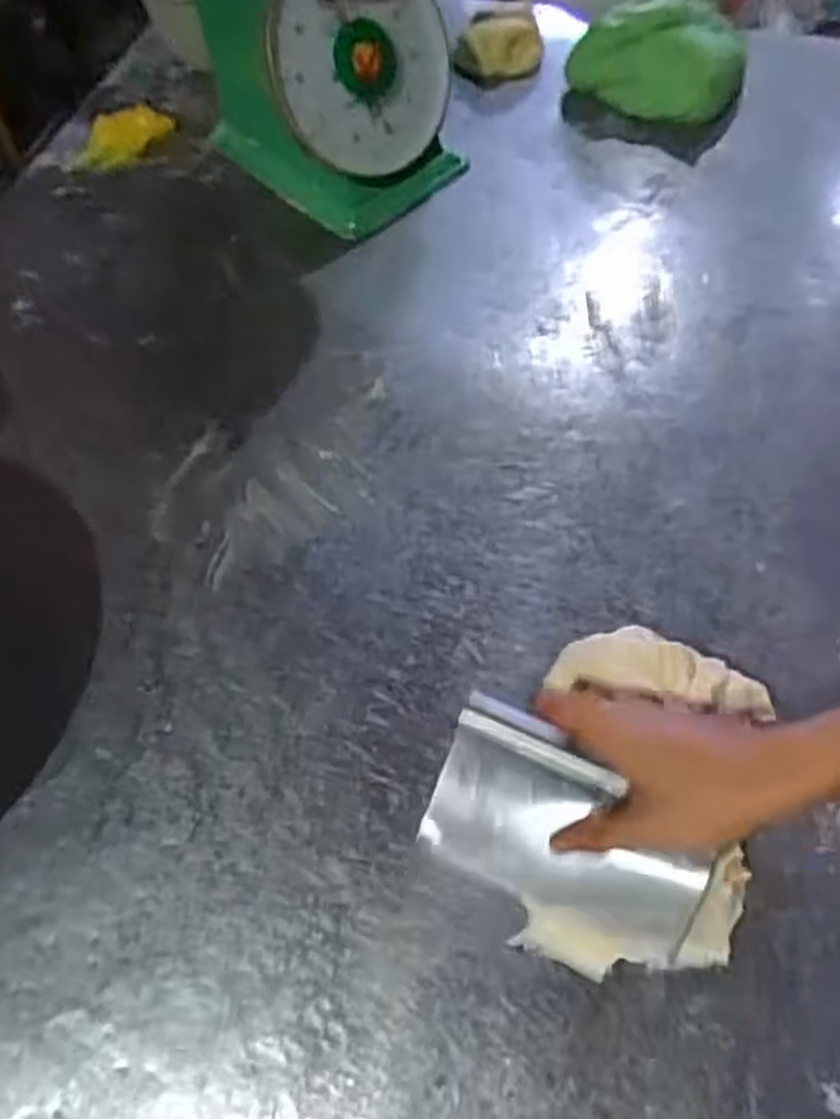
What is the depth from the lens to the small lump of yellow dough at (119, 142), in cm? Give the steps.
Edges: (79, 153), (176, 127)
Real size across the line of sight: about 10.4 cm
Size in the image = sqrt((176 - 79)^2 + (153 - 127)^2) = 100 px
Focal length: about 860 px
Depth = focal length * real size / size in the image = 860 * 10.4 / 100 = 89.4 cm
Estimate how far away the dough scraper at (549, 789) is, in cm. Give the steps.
Edges: (446, 756), (687, 936)
Real size across the line of sight: about 16.2 cm
Size in the image = sqrt((687 - 446)^2 + (936 - 756)^2) = 301 px
Depth = focal length * real size / size in the image = 860 * 16.2 / 301 = 46.3 cm
